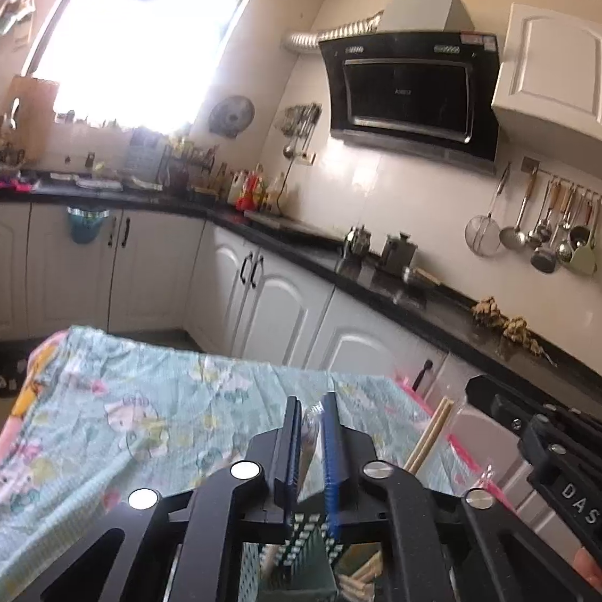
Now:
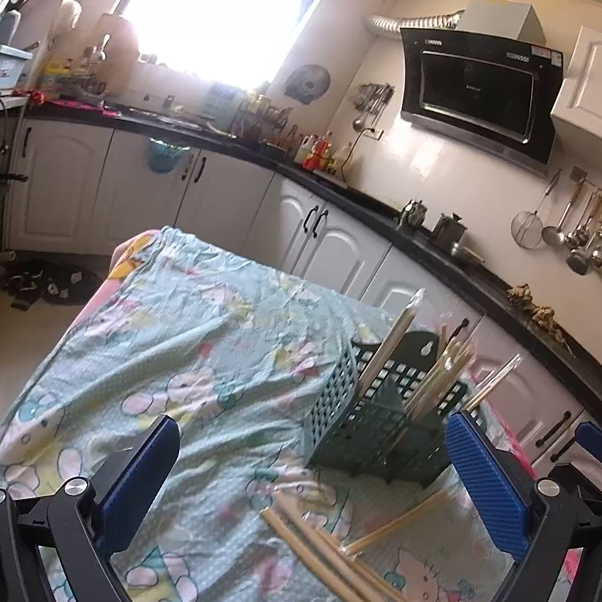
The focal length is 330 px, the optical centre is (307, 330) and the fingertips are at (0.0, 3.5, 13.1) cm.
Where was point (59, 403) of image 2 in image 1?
out of view
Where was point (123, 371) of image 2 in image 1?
[30, 547]
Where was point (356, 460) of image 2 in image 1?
out of view
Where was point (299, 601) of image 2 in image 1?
out of view
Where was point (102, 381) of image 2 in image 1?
[14, 561]
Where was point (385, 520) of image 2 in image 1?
out of view
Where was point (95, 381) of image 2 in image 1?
[8, 561]
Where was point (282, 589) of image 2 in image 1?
out of view
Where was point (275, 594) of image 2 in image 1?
out of view
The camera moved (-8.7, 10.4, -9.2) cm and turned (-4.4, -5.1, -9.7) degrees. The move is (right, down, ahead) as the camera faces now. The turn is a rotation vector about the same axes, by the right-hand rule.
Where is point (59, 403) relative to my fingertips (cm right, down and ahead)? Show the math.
In image 1: out of view, so can't triangulate
Depth ≈ 22.9 cm
Right of the camera ≈ -22.4 cm
Down from the camera ≈ 6.6 cm
From the fingertips = (right, down, depth) − fingertips = (-22.4, 6.6, 22.9) − (0.0, 3.5, 13.1) = (-22.4, 3.1, 9.8) cm
If I closed now, would that point be between the fingertips? no
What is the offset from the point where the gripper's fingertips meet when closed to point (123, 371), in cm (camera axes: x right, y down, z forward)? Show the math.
In image 1: (30, 547)
Lens distortion: too large to triangulate
Depth ≈ 30.0 cm
Right of the camera ≈ -19.1 cm
Down from the camera ≈ 4.3 cm
From the fingertips = (right, down, depth) − fingertips = (-19.1, 4.3, 30.0) − (0.0, 3.5, 13.1) = (-19.1, 0.8, 16.9) cm
If I closed now, would that point be between the fingertips? no
